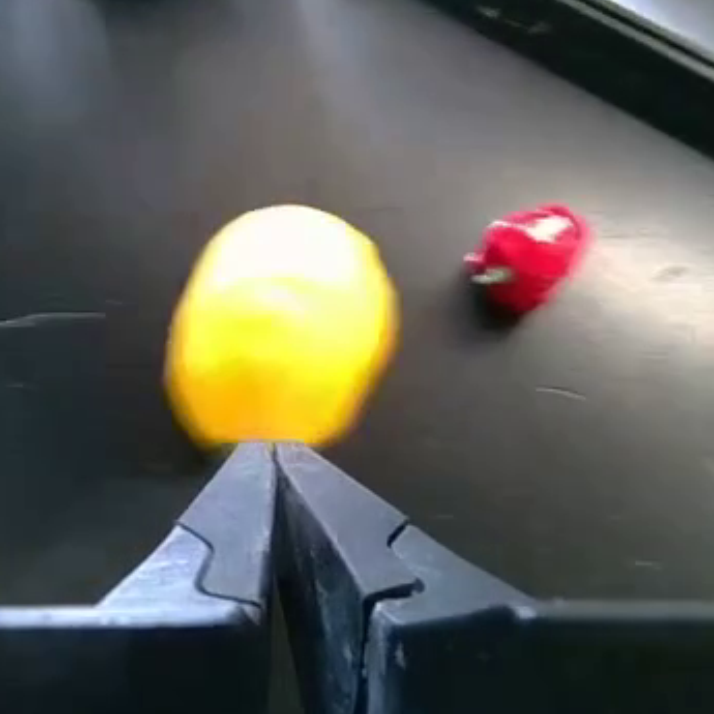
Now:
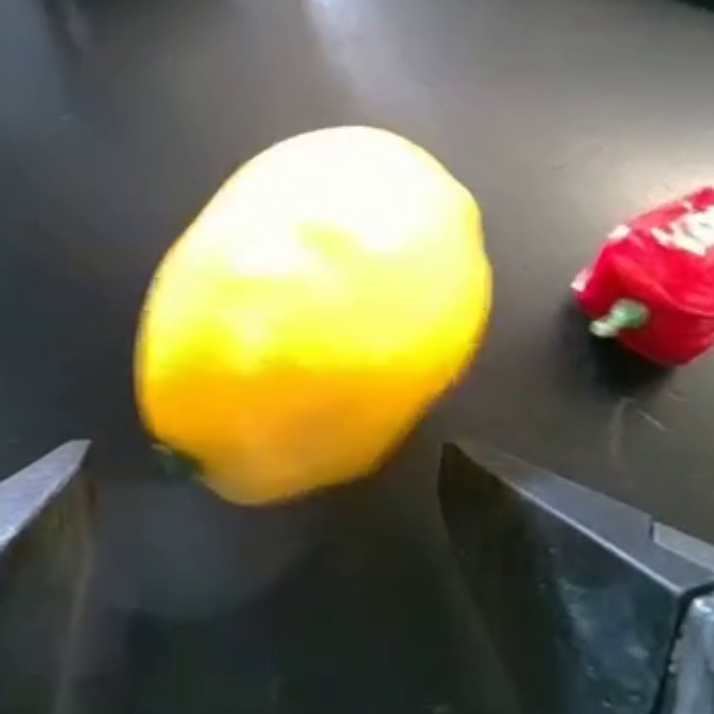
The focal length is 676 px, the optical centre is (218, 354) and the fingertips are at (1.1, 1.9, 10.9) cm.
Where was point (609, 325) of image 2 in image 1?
[489, 281]
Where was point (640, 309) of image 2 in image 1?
[506, 274]
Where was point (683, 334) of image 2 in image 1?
[531, 289]
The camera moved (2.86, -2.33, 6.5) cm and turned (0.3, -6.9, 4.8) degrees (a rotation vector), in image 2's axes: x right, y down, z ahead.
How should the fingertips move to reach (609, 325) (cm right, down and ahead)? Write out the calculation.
In image 1: (489, 281)
Lens distortion: small
Corrected for the turn = (489, 281) rotated by (-0.3, 6.9, -4.8) degrees = (581, 253)
Shift in y = 253 − 325 = -72 px
Pixels from centre = 253 − 354 = -101 px
Depth = (focal length × move down − pixels from centre × move ahead) ÷ shift = (676 × (-2.33) − (-101) × 6.5) ÷ (-72) = (-1575.08 − (-656.5)) ÷ (-72) = -918.58 ÷ (-72) = 12.8 cm
Right of the camera = (x − centre x) × depth ÷ focal length = (609 − 218) × 12.8 ÷ 676 = 7.4 cm
Down from the camera = (y − centre y) × depth ÷ focal length = (325 − 354) × 12.8 ÷ 676 = -0.5 cm
From the fingertips = (right, down, depth) − fingertips = (7.4, -0.5, 12.8) − (1.1, 1.9, 10.9) = (6.3, -2.4, 1.9) cm
If I closed now, would that point be between the fingertips? no
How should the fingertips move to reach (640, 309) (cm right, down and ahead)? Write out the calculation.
In image 1: (506, 274)
Lens distortion: small
Corrected for the turn = (506, 274) rotated by (-0.3, 6.9, -4.8) degrees = (599, 244)
Shift in y = 244 − 309 = -65 px
Pixels from centre = 244 − 354 = -110 px
Depth = (focal length × move down − pixels from centre × move ahead) ÷ shift = (676 × (-2.33) − (-110) × 6.5) ÷ (-65) = (-1575.08 − (-715)) ÷ (-65) = -860.08 ÷ (-65) = 13.2 cm
Right of the camera = (x − centre x) × depth ÷ focal length = (640 − 218) × 13.2 ÷ 676 = 8.2 cm
Down from the camera = (y − centre y) × depth ÷ focal length = (309 − 354) × 13.2 ÷ 676 = -0.9 cm
From the fingertips = (right, down, depth) − fingertips = (8.2, -0.9, 13.2) − (1.1, 1.9, 10.9) = (7.1, -2.8, 2.3) cm
If I closed now, would that point be between the fingertips? no
